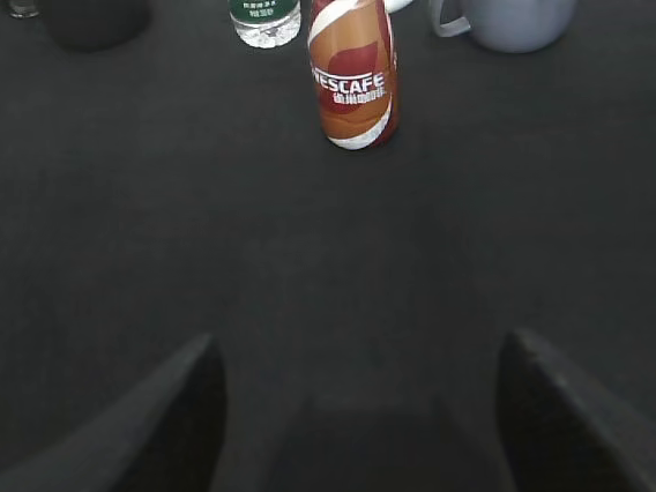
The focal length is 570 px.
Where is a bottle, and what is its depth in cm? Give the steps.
Location: (353, 75)
Opposite edges: (313, 75), (396, 73)
Size in the image = √((396 - 313)² + (75 - 73)²) = 83 px
Real size ≈ 4.9 cm
Distance from the camera = focal length · real size / size in the image = 570 · 4.9 / 83 = 33.7 cm
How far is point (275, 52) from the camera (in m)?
0.452
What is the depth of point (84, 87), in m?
0.451
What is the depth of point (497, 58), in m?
0.412
